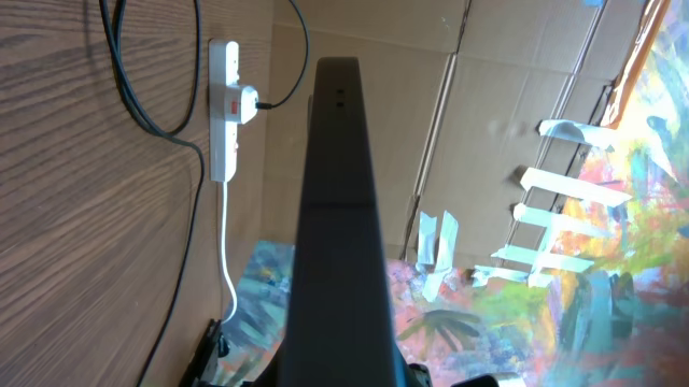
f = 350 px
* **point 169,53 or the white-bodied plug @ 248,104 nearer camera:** point 169,53
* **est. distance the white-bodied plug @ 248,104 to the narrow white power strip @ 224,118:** 1.6 inches
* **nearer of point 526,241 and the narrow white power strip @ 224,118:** the narrow white power strip @ 224,118
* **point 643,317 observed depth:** 48.1 inches
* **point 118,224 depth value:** 12.4 inches
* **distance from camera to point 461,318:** 48.5 inches
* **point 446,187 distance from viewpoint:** 39.6 inches
